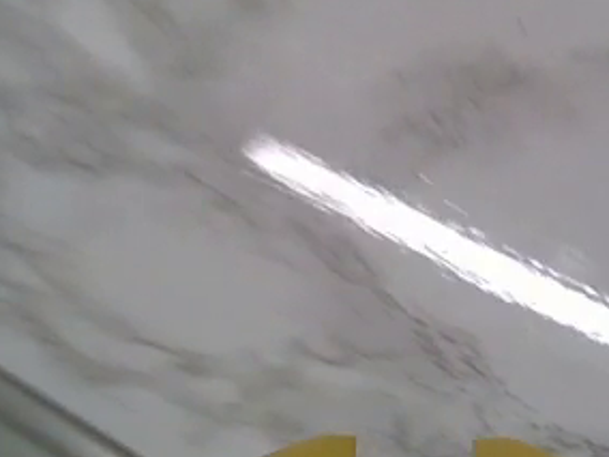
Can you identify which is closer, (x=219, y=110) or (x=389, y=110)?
(x=389, y=110)

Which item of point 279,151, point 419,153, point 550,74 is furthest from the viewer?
point 279,151

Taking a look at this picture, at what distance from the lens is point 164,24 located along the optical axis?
250 millimetres

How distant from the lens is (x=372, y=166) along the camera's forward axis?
0.230m

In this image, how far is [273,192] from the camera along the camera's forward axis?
24.9 cm

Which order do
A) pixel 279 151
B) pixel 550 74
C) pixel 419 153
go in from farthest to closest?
pixel 279 151
pixel 419 153
pixel 550 74

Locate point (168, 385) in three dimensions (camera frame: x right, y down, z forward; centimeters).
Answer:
(-4.4, 5.1, 29.1)

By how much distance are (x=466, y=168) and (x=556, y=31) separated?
0.141 feet

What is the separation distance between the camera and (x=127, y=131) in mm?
268

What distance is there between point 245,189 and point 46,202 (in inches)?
3.16

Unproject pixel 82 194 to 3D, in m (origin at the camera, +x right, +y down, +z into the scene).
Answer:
(-0.072, -0.012, 0.285)

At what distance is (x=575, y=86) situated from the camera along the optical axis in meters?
0.197

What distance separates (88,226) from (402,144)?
117mm

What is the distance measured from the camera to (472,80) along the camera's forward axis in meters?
0.209

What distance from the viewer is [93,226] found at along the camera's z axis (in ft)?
0.940

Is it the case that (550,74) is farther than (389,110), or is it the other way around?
(389,110)

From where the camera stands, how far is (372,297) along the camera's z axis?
243 millimetres

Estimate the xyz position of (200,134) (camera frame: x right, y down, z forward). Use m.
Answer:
(-0.031, -0.029, 0.255)

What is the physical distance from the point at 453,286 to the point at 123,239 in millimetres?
113

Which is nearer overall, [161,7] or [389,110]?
[389,110]

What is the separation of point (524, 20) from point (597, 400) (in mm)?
101

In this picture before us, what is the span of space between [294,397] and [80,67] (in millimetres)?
123

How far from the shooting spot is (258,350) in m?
0.269
